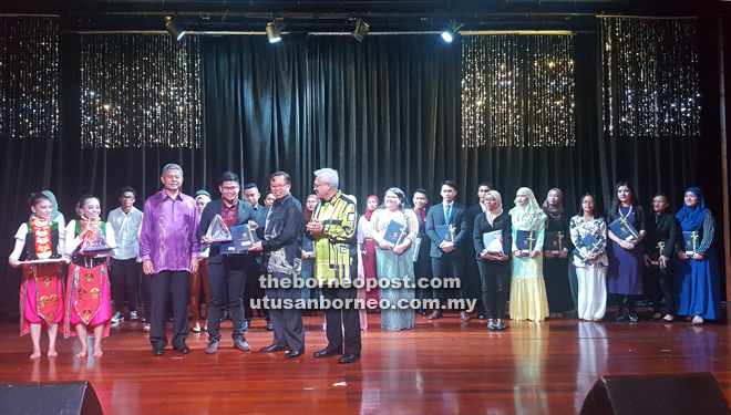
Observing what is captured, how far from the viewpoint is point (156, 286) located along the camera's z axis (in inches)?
178

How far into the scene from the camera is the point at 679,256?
6.24 metres

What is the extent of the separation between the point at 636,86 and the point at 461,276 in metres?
3.80

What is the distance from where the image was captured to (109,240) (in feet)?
14.9

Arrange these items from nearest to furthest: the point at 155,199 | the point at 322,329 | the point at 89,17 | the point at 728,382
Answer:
the point at 728,382 → the point at 155,199 → the point at 322,329 → the point at 89,17

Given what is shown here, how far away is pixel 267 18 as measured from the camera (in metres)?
7.32

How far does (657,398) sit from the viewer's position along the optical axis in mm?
1996

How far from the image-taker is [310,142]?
7719mm

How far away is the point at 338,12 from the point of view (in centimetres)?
720

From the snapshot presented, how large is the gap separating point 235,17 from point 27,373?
5.02 metres

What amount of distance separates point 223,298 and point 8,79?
16.7 feet

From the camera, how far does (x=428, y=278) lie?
22.7 feet

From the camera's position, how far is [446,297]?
699 cm

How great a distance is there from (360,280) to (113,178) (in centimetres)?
427

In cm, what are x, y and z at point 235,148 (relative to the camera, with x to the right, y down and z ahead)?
(-183, -83, 771)

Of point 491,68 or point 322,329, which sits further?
point 491,68

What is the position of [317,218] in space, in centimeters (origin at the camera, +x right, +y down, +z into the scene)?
(-38, 9, 429)

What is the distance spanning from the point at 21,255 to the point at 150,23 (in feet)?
13.7

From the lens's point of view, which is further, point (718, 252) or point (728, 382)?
point (718, 252)

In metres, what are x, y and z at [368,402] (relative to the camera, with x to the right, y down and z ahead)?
(0.02, 1.14, 3.21)

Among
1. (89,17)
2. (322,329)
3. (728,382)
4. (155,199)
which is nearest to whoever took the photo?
(728,382)

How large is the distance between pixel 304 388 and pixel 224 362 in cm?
105
